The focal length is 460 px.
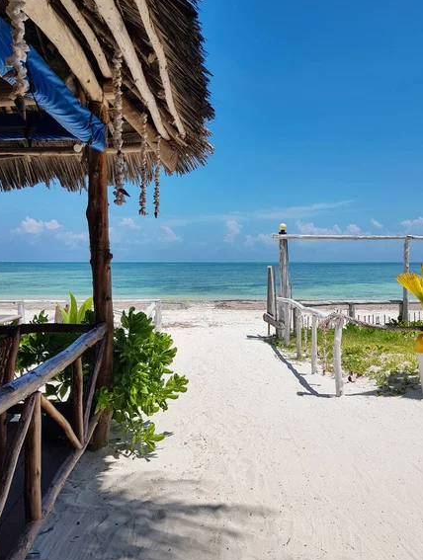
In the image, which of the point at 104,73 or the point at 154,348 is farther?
the point at 154,348

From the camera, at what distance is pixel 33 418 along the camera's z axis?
75.5 inches

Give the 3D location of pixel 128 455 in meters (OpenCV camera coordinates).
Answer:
(-0.62, 1.31, 3.45)

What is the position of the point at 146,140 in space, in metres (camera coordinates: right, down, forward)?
(-0.48, -1.03, 3.41)

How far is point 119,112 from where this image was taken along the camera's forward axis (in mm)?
2737

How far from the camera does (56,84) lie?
251 centimetres

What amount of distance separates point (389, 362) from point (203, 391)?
2.73m

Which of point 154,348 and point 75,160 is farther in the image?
point 75,160

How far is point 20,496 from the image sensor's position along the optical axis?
2454 millimetres

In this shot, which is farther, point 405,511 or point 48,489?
point 405,511

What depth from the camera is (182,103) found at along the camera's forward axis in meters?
3.32

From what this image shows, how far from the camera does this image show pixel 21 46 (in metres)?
1.48

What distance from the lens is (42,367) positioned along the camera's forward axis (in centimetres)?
209

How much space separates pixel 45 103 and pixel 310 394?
3952mm

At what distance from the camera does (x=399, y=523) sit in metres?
2.59

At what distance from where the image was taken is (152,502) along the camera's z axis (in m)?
2.81

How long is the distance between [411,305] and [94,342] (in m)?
18.8

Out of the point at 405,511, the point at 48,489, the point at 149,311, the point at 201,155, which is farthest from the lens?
the point at 149,311

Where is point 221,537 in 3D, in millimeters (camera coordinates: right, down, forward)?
(55, 1375, 2470)

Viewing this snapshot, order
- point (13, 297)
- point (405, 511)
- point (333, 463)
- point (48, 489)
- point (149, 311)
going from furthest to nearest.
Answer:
1. point (13, 297)
2. point (149, 311)
3. point (333, 463)
4. point (405, 511)
5. point (48, 489)

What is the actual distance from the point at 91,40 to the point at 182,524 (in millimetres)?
2699

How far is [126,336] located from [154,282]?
129 feet

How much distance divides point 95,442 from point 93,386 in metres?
0.70
